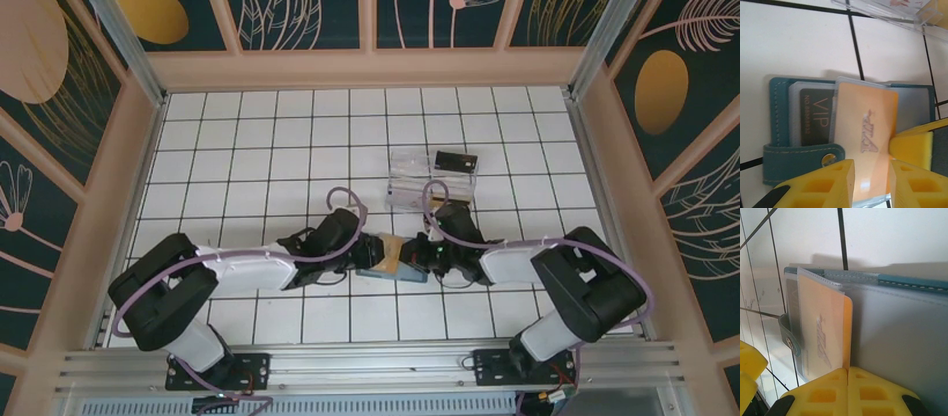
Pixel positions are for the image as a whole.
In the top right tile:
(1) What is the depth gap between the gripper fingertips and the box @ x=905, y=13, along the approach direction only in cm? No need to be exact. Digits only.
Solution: 14
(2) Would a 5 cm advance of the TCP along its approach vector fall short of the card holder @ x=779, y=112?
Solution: Nope.
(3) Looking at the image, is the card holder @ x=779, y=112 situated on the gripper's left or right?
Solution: left
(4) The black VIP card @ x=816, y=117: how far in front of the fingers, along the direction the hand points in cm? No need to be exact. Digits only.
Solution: 3
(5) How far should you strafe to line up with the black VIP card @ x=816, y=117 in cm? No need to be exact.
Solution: left 4
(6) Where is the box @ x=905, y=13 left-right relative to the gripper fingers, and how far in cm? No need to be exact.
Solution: right 4
